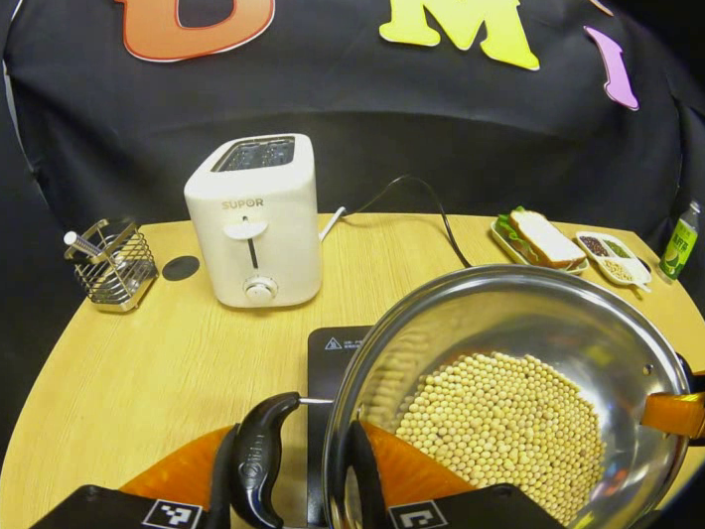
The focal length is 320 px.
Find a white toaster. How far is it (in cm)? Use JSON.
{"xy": [249, 188], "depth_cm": 23.0}
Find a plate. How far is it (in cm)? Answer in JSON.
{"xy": [509, 250], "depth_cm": 39.2}
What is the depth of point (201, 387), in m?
0.255
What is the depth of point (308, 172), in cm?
24.9
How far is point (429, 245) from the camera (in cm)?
42.2
